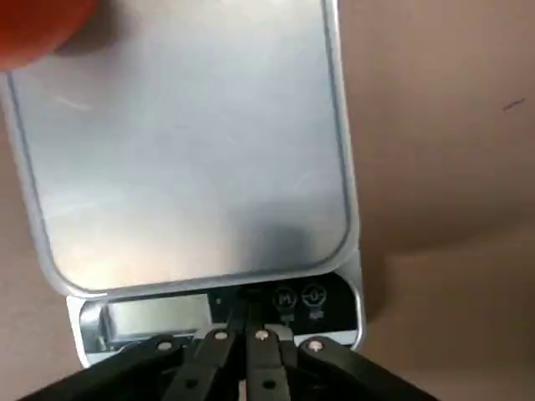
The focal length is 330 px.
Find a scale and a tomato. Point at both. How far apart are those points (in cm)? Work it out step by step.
Scale: pixel (182, 148), depth ≈ 13.8 cm
Tomato: pixel (36, 27), depth ≈ 10.4 cm
Gap in the image plane ≈ 5.1 cm
Depth gap = 13.8 - 10.4 = 3.4 cm
Distance = √(gap in the image plane² + depth gap²) = √(5.1² + 3.4²) = 6.1 cm
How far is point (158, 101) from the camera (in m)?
0.136
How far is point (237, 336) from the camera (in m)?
0.117
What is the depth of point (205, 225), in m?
0.142
